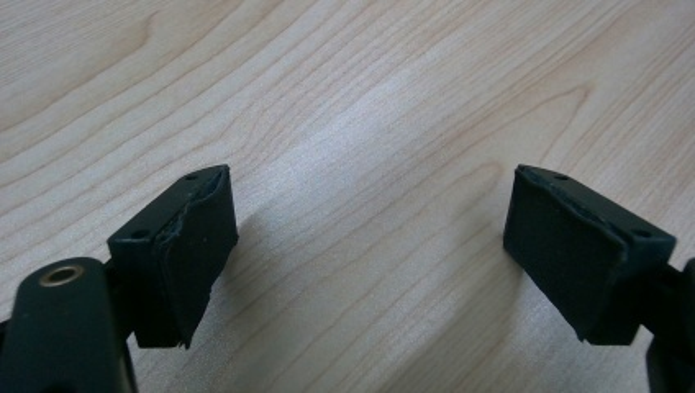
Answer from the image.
- Range to point (523, 202)?
- Roughly 81 mm.
- Is it the case that point (502, 357) lies farther from the camera than point (540, 17)? True or false?
- False.
- Depth estimate for point (263, 308), please.
- Roughly 94 mm.
- Which would the camera see as farther away: point (463, 67) or point (292, 239)?
- Point (463, 67).
- How far back from the lens is point (333, 295)?
- Roughly 96 mm.
- Please compute the straight-line distance between point (540, 17) and point (463, 67).
- Roughly 44 mm.
